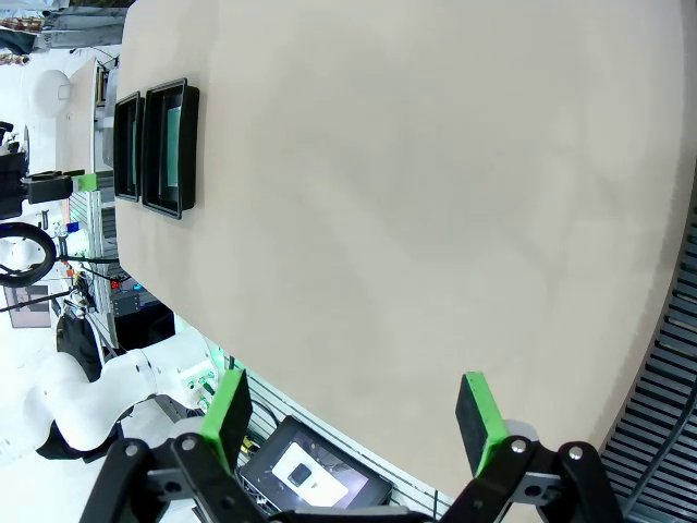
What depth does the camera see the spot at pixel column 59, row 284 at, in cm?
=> 210.8 cm
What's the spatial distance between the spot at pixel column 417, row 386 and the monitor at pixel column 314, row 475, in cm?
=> 39.2 cm
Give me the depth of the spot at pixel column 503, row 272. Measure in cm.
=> 25.5 cm
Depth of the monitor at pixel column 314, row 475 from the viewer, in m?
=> 0.603 m
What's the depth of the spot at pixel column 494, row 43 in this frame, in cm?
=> 21.9 cm
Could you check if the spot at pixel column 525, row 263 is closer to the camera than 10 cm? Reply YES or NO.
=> NO
